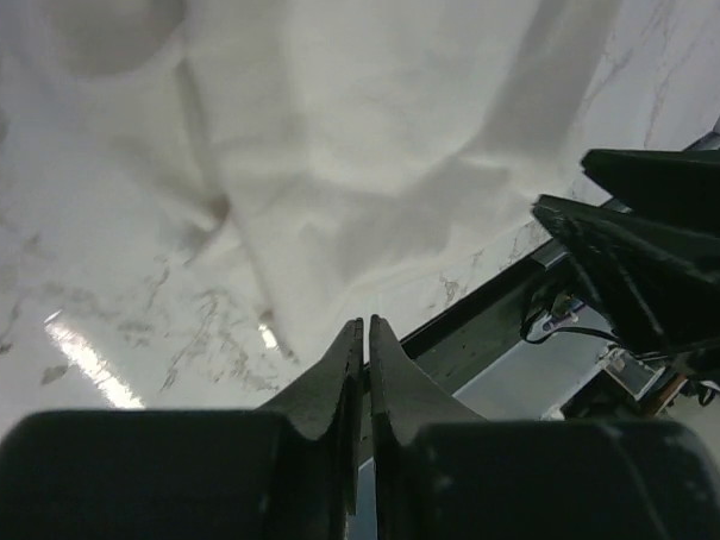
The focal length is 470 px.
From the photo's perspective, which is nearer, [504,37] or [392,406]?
[392,406]

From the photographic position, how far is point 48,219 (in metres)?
0.158

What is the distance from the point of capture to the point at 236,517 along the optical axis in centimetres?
3.0

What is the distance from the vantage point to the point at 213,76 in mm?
163

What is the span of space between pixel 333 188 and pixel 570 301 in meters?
0.422

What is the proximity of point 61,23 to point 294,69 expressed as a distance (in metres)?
0.074

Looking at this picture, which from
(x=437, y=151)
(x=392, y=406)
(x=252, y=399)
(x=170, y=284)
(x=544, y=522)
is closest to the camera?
(x=544, y=522)

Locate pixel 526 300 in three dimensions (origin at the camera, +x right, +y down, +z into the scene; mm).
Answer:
(169, 31, 470)

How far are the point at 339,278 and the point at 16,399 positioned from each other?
5.62 inches

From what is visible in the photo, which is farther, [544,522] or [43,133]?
[43,133]

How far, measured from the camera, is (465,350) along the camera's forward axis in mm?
454

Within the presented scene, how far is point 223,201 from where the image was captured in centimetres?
18.8

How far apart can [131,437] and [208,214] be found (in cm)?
17.3

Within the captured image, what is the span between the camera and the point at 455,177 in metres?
0.249

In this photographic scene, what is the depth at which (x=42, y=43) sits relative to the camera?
0.427 ft

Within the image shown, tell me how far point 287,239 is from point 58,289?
0.089 m

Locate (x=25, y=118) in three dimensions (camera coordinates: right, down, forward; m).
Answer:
(-0.099, -0.045, 0.138)

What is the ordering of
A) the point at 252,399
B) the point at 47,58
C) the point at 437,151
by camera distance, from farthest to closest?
the point at 252,399
the point at 437,151
the point at 47,58

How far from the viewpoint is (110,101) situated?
14.9cm

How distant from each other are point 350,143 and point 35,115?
11.1 cm

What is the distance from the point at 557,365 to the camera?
731 mm

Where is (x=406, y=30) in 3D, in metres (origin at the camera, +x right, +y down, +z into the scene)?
(0.019, -0.098, 0.188)

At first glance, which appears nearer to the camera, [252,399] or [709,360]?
[709,360]
